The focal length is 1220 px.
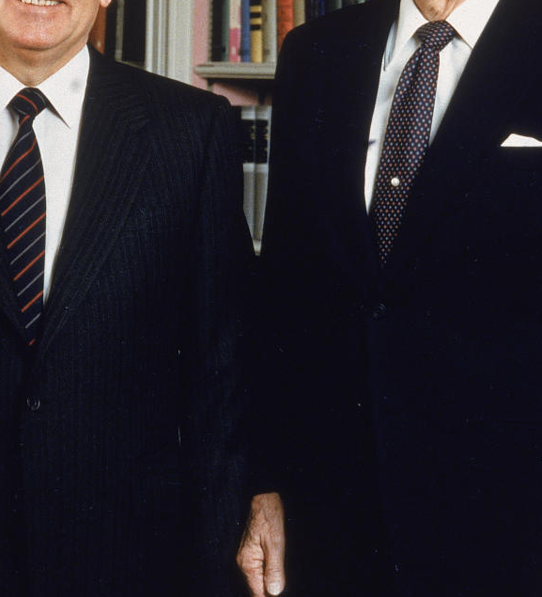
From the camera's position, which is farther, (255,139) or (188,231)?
(255,139)

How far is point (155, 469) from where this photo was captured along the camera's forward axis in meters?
1.65

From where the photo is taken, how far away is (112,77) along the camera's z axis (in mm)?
1725

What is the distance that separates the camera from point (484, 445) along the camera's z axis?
1607mm

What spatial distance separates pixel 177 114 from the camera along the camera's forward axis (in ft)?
5.62

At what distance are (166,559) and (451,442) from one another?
0.42m

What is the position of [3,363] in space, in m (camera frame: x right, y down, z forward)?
(-0.35, 0.08, 1.57)

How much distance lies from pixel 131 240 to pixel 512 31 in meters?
0.58

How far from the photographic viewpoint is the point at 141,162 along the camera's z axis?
166cm

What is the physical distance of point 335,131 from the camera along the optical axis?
169 cm

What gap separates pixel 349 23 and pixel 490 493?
71cm

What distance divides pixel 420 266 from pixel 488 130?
0.20 meters

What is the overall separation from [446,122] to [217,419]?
51 centimetres

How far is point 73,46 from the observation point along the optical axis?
172 centimetres

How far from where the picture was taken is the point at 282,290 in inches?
68.4

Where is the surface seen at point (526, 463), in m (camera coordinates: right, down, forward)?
(0.33, 0.21, 1.60)

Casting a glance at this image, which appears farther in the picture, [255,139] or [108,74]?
[255,139]

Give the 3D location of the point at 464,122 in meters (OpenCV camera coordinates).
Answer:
(0.25, -0.23, 1.59)

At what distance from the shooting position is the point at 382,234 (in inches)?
63.7

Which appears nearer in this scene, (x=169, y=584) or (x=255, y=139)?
(x=169, y=584)

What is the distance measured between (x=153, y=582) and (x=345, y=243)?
0.53 m
